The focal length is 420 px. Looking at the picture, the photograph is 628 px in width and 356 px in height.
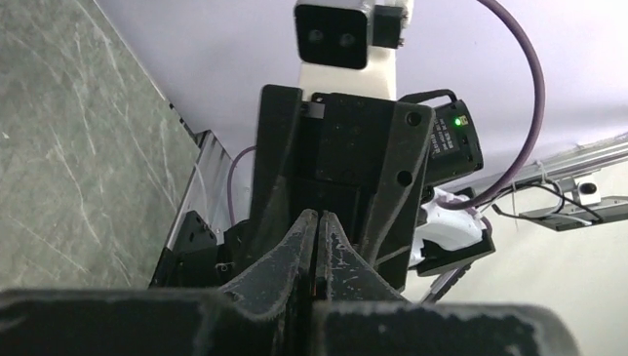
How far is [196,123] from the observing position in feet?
2.435

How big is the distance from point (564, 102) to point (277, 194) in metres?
0.683

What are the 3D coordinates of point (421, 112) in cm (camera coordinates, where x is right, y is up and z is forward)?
(5.6, 3.4, 21.3)

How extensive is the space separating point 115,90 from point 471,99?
543 mm

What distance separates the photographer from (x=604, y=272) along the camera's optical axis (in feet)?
4.445

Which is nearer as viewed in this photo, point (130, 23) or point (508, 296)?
point (130, 23)

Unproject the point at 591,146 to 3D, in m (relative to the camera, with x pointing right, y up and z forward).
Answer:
(0.521, 0.058, 0.754)

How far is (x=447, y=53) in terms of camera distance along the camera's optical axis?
2.114ft

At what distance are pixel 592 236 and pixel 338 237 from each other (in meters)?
1.406

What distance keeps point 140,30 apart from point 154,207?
0.279m

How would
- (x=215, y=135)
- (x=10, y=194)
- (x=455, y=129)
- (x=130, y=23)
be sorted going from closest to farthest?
1. (x=455, y=129)
2. (x=10, y=194)
3. (x=130, y=23)
4. (x=215, y=135)

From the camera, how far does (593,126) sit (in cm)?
73.0

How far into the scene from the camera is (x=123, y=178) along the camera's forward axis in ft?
1.673

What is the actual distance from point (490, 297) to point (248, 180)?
1.045 meters

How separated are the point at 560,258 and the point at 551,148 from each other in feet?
2.325

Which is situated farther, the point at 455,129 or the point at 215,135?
the point at 215,135

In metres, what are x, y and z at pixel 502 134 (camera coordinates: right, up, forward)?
(0.343, 0.080, 0.743)

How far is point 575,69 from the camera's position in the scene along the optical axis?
2.163 ft

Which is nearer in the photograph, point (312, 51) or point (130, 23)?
point (312, 51)

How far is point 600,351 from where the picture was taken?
5.664 ft

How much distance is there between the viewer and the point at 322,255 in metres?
0.102

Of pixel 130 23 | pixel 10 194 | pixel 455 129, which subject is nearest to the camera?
pixel 455 129

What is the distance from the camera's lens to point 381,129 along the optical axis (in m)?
0.221
